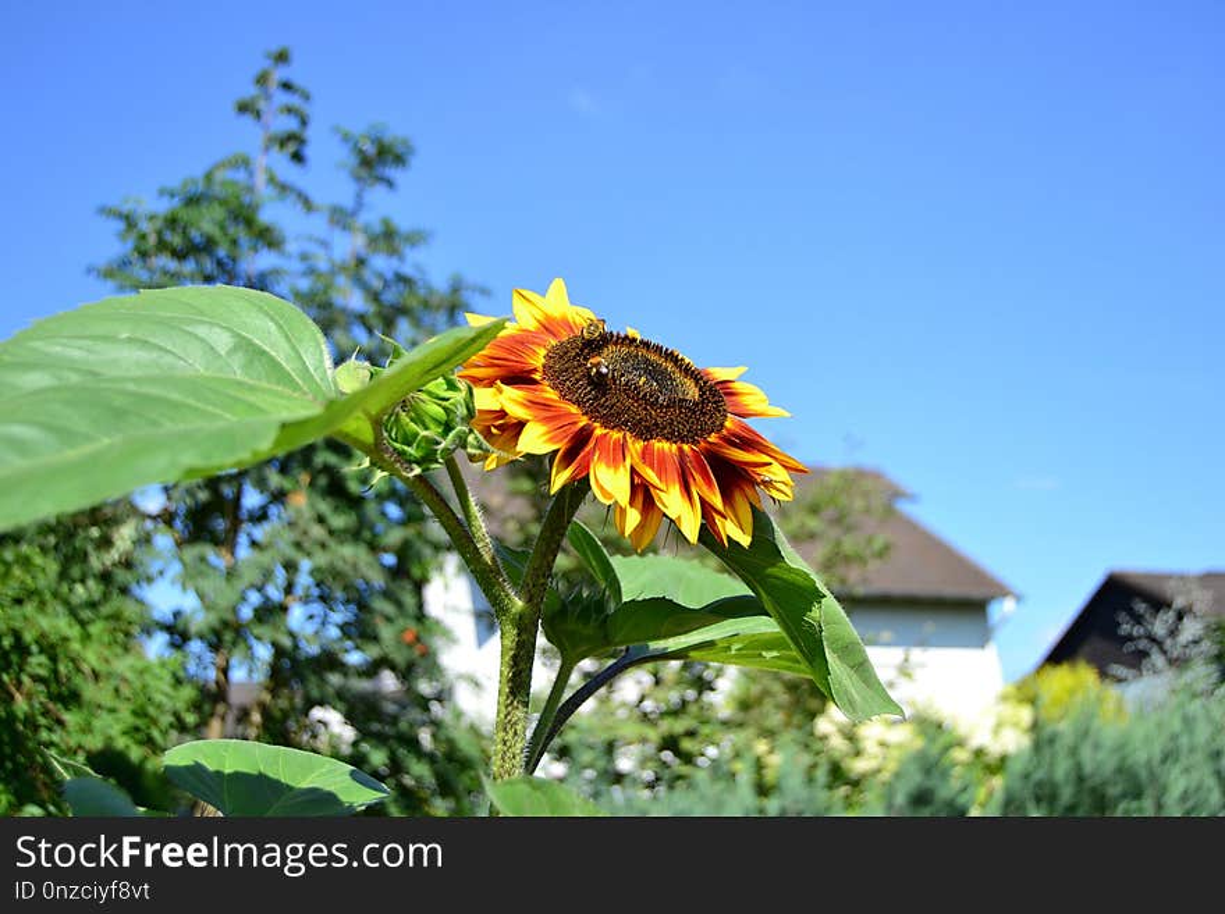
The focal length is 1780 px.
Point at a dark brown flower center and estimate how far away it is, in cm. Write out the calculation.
Position in the image: (635, 386)
Opposite edges: (546, 352), (725, 420)
Size in pixels = sqrt((725 - 546)**2 + (420 - 352)**2) = 191 px
Actual size ~ 7.9 cm
Depth = focal length * actual size / size in pixels = 1780 * 7.9 / 191 = 73.6 cm
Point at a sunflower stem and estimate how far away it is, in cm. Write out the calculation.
Position in the image: (526, 636)
Opposite edges: (496, 778), (571, 483)
Size in pixels = sqrt((571 - 496)**2 + (778 - 483)**2) = 304 px
Actual size ~ 11.7 cm
Depth = focal length * actual size / size in pixels = 1780 * 11.7 / 304 = 68.5 cm
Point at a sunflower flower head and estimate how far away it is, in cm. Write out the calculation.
Position in the image: (627, 422)
Opposite edges: (468, 316), (788, 500)
Size in pixels = sqrt((788 - 468)**2 + (500 - 316)**2) = 369 px
Actual size ~ 15.1 cm
Depth = focal length * actual size / size in pixels = 1780 * 15.1 / 369 = 72.8 cm
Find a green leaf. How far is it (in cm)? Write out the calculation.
Position in the image: (269, 779)
Opposite edges: (166, 765), (386, 796)
Size in pixels = sqrt((386 - 166)**2 + (796 - 765)**2) = 222 px
Actual size ~ 8.7 cm
Depth = focal length * actual size / size in pixels = 1780 * 8.7 / 222 = 69.8 cm
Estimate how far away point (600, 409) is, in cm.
72.0
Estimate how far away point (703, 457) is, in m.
0.722
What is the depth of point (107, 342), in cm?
58.8
